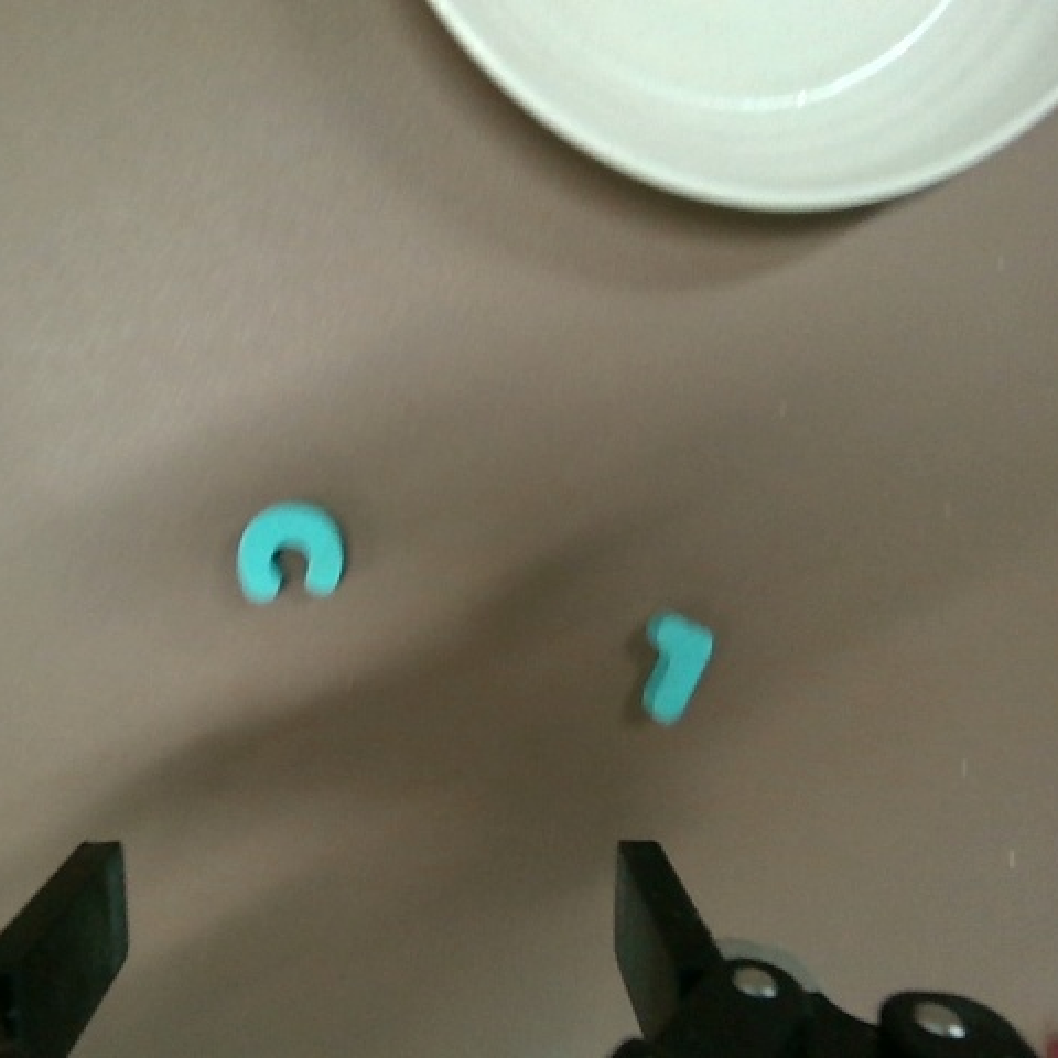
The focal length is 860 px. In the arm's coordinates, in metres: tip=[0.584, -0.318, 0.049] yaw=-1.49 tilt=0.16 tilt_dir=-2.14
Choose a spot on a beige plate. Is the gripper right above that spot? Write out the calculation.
Beige plate: at (772, 133)
Spot straight below the gripper: (357, 742)
Gap right in the image ≈ 0.103 m
Gap up in the image ≈ 0.147 m
Image right, in the arm's axes = (cos(yaw), sin(yaw)) = (cos(-1.49), sin(-1.49)) = (0.081, -0.997)
Image up, in the arm's axes = (-sin(yaw), cos(yaw)) = (0.997, 0.081)
Move = gap right × image right + gap up × image up = 0.103 × (0.081, -0.997) + 0.147 × (0.997, 0.081) = (0.155, -0.091) m
New position = tip + move = (0.584, -0.318) + (0.155, -0.091) = (0.739, -0.409) m
Length of the move = √(0.155² + (-0.091)²) = 0.180 m
Lined up (within 0.02 m)? 0.180 ≥ 0.02, so no
